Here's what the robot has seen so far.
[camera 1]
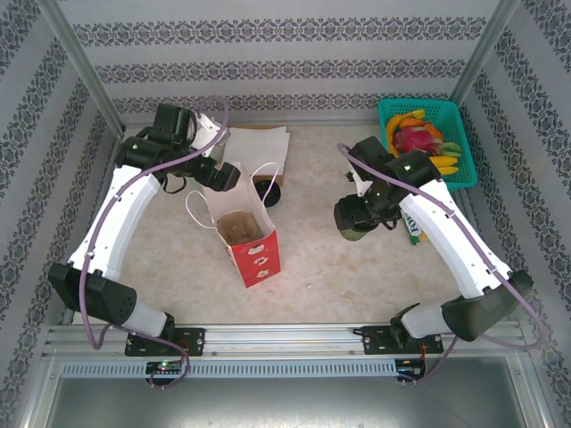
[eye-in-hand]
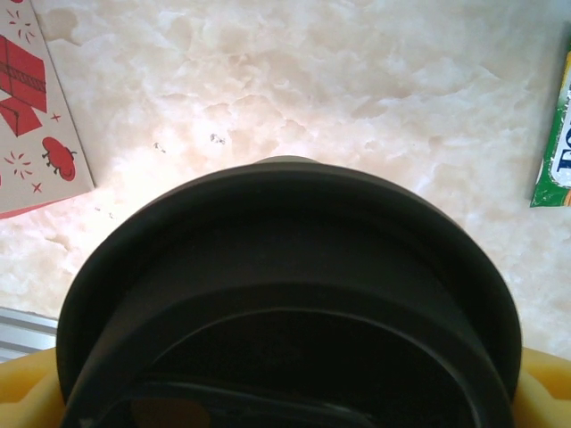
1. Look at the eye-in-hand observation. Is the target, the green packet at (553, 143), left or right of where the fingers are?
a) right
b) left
a
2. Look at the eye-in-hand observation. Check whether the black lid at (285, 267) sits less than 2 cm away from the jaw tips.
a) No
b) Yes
a
